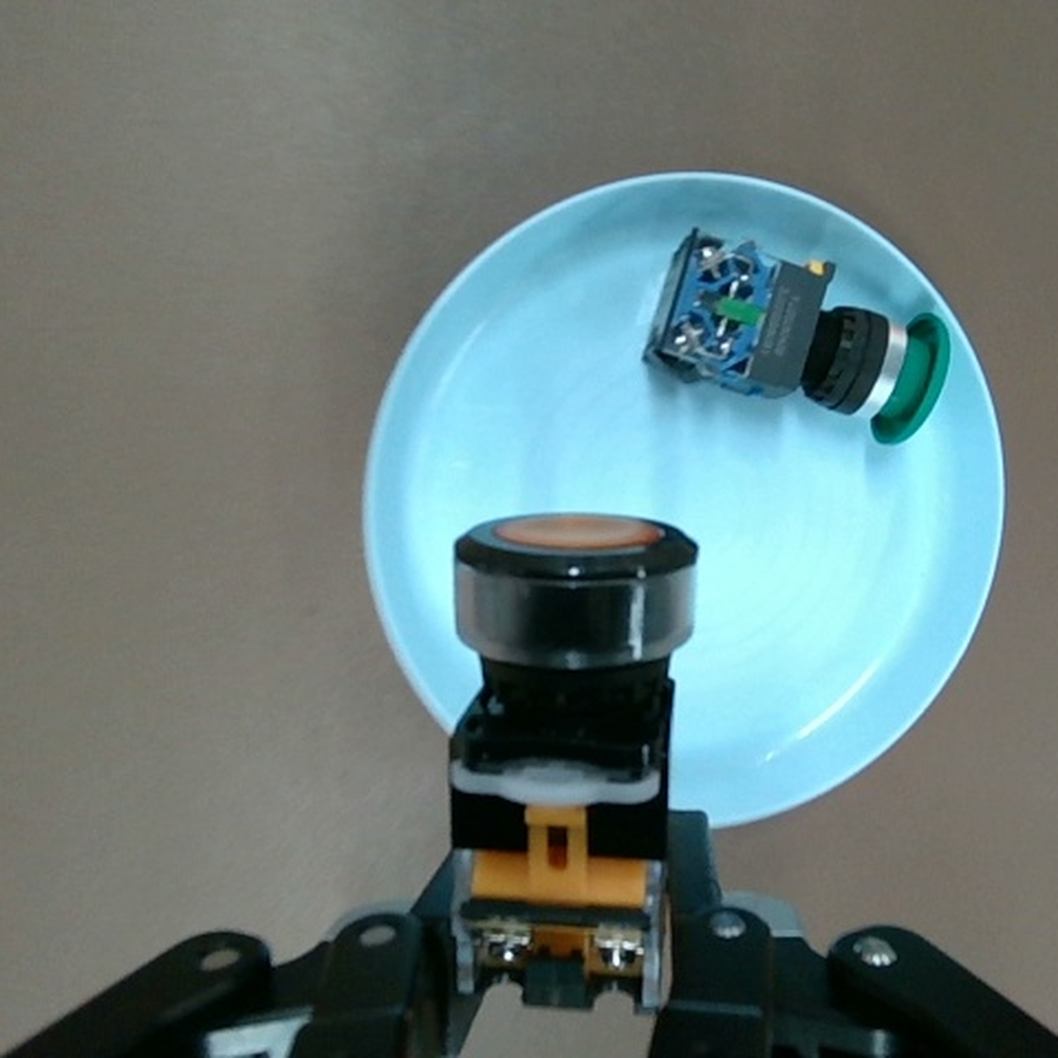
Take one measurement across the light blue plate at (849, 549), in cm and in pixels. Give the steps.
Physical size ~ 18.2 cm
Opposite edges: (393, 378), (987, 589)
Size in pixels = sqrt((987 - 393)**2 + (589 - 378)**2) = 630 px
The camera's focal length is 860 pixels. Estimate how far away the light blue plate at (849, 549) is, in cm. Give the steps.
Distance = focal length * physical size / size in pixels = 860 * 18.2 / 630 = 24.8 cm
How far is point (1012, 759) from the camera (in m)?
0.288
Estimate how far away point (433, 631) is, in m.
0.238
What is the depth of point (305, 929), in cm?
25.0
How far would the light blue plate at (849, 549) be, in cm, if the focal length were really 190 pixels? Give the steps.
Distance = focal length * physical size / size in pixels = 190 * 18.2 / 630 = 5.5 cm
